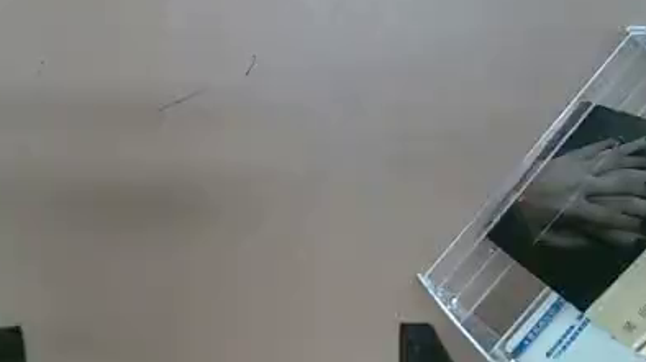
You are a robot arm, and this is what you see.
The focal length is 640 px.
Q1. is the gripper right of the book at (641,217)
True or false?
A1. false

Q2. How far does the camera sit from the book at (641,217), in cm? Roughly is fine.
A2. 48 cm

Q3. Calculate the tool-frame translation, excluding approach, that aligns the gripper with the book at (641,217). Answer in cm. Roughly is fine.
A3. 30 cm to the right, 7 cm down

